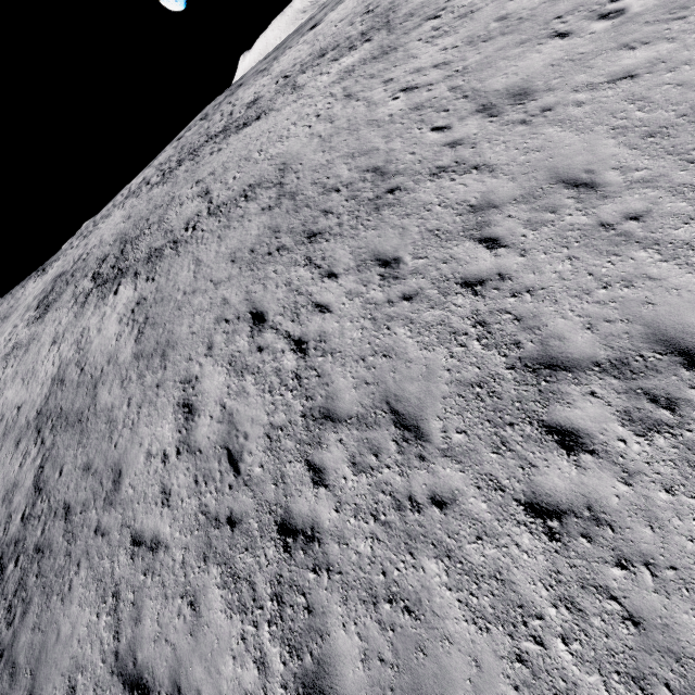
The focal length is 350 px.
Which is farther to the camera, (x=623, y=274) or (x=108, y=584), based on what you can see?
(x=108, y=584)

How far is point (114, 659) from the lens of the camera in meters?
6.47

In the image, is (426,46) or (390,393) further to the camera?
(426,46)

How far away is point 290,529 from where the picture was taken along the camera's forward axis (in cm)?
619

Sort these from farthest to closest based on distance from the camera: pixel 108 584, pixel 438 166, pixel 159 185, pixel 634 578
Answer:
pixel 159 185 > pixel 438 166 > pixel 108 584 > pixel 634 578

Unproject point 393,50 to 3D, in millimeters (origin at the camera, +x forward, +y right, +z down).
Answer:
(15469, 2054, -13221)

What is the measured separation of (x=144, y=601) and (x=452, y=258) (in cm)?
937

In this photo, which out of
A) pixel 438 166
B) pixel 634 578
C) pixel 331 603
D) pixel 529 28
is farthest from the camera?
pixel 529 28

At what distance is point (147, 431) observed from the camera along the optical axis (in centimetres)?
990

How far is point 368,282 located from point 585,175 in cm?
486

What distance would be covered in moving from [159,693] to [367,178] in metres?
12.9

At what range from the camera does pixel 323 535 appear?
5.84 meters

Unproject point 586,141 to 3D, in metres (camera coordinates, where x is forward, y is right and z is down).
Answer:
(7.26, 5.00, -4.30)

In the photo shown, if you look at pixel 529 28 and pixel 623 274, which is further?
pixel 529 28

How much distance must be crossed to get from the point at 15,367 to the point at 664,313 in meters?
29.3

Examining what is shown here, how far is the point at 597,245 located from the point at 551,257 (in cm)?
71

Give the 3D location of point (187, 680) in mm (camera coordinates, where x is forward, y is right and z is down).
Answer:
(5656, -2607, 5418)

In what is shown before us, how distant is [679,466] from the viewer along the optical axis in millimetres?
4191

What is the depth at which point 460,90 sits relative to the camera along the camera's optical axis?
10.8 m

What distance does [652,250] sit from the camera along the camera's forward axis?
5.56m

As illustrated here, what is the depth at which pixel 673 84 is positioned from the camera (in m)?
6.87

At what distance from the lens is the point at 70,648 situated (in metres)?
7.09

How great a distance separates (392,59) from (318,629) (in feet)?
64.1
